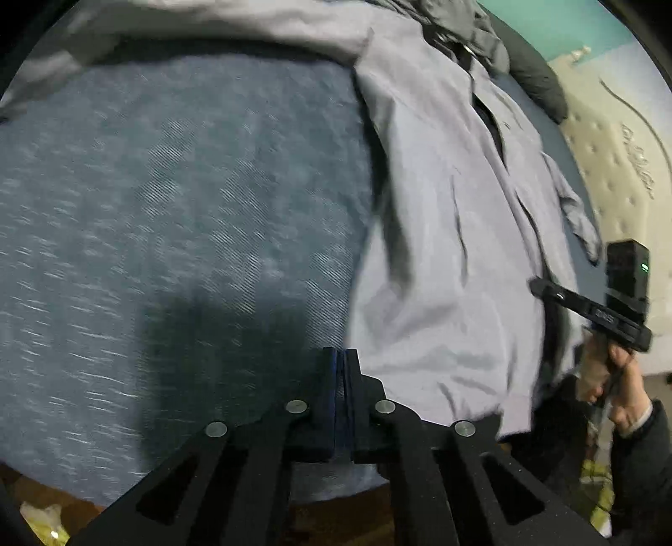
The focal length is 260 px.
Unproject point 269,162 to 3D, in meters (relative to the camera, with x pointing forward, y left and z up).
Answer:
(0.156, 0.044, 0.082)

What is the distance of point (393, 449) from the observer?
0.064 metres

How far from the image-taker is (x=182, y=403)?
0.353 ft

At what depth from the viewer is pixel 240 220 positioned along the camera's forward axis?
14.3 cm

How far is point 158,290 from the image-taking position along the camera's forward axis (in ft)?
0.377

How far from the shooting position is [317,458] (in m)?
0.066

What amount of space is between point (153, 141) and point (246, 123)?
2.73 inches

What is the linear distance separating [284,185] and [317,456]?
15.1 cm

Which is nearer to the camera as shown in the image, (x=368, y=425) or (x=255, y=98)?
(x=368, y=425)

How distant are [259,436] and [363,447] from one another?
0.031 m

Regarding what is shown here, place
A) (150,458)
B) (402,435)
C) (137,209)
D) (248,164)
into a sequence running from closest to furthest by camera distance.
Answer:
1. (402,435)
2. (150,458)
3. (137,209)
4. (248,164)

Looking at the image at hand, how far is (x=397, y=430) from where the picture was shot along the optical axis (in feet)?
0.220

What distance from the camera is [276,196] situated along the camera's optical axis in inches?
6.08

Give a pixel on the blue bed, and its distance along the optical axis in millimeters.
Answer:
(167, 189), 125 millimeters

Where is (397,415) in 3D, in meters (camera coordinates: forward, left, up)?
(0.074, -0.020, -0.043)

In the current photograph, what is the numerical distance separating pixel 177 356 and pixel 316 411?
0.269 feet

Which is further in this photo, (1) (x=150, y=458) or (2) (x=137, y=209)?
(2) (x=137, y=209)

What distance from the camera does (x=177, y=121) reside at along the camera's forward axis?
13.0 centimetres
